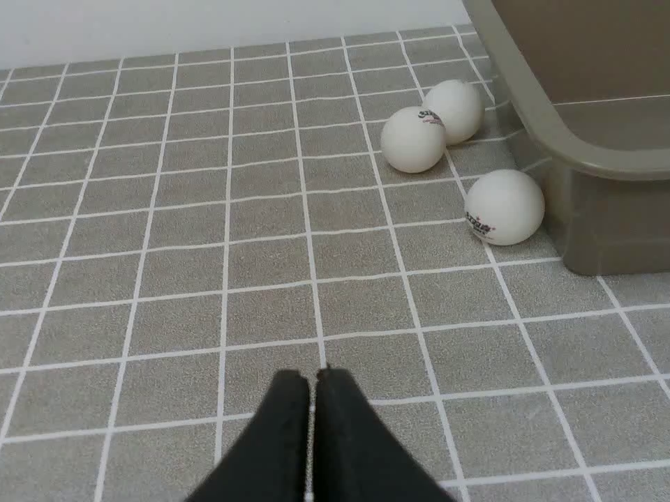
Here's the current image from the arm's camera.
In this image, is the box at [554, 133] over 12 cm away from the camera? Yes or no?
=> Yes
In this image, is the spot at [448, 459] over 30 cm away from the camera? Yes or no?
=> No
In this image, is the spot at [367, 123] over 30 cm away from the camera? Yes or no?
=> Yes
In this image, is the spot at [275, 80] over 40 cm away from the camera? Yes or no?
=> Yes
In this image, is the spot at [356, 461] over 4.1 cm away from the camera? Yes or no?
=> Yes
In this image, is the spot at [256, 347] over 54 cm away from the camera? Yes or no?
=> No
